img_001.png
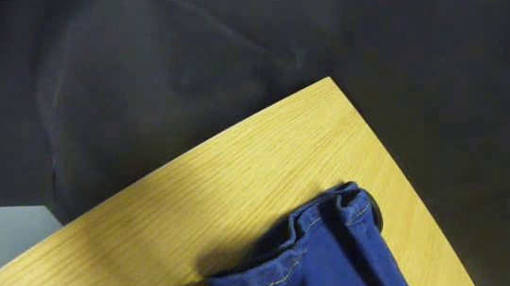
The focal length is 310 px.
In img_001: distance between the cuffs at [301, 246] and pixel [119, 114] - 37.6 cm
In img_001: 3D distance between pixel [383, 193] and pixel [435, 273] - 14.7 cm
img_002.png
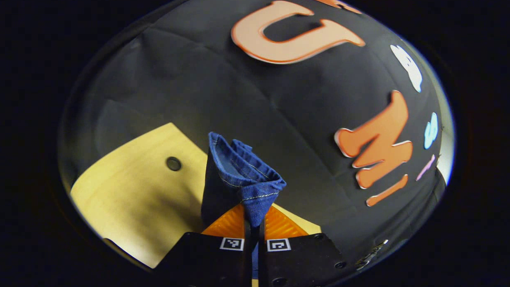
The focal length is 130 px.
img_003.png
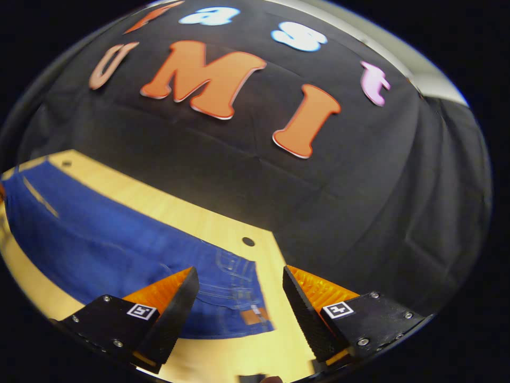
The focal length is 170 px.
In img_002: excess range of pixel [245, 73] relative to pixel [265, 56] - 4.4 cm
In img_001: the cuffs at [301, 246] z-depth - 17.0 cm
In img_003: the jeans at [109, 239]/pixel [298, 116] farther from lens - pixel [298, 116]
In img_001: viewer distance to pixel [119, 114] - 43.6 cm
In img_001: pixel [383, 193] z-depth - 32.3 cm
